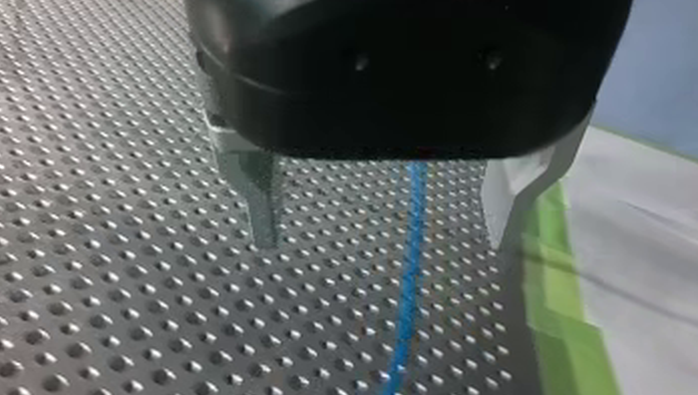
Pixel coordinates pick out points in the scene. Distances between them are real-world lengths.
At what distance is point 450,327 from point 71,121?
29.9 centimetres

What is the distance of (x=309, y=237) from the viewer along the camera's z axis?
15.88 inches

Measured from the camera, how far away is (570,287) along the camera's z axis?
442 millimetres

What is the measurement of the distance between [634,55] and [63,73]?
2.915 feet

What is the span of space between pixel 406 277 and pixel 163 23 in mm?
418

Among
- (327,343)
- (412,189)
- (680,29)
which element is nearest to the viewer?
(327,343)

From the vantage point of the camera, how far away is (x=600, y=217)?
1.859 ft

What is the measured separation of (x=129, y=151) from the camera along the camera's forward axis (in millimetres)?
424

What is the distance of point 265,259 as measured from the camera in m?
0.368

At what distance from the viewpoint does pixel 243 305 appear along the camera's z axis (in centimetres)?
33.3

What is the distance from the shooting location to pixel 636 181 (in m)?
0.673

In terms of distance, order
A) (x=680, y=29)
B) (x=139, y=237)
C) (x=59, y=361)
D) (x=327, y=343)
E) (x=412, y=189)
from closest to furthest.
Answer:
(x=59, y=361), (x=327, y=343), (x=139, y=237), (x=412, y=189), (x=680, y=29)

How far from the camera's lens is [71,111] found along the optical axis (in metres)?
0.447

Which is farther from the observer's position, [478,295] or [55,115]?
[55,115]

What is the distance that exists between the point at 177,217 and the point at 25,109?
0.150 meters

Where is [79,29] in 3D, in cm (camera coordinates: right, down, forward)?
(-25.3, -15.8, 57.3)

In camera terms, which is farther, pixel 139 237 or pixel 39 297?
pixel 139 237

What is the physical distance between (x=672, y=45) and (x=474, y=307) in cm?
84.7

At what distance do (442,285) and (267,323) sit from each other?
12.8cm

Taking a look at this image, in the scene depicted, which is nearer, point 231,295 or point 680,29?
point 231,295

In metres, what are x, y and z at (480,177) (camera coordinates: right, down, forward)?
(0.119, -0.018, 0.554)

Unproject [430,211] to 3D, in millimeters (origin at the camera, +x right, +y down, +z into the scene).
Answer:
(63, 11, 476)

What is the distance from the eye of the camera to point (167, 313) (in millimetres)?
309
